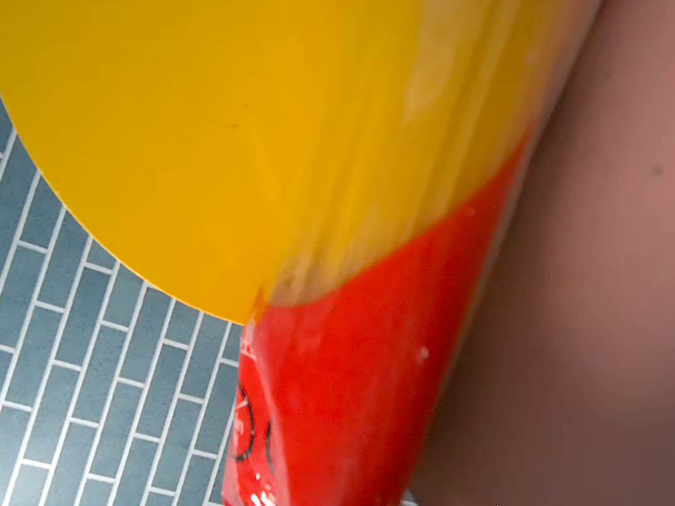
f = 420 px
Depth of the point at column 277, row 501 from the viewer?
about 8 centimeters
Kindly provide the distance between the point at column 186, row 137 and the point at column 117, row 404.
about 53 centimeters
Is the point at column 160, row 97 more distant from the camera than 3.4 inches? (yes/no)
yes
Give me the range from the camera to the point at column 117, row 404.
about 54 centimeters
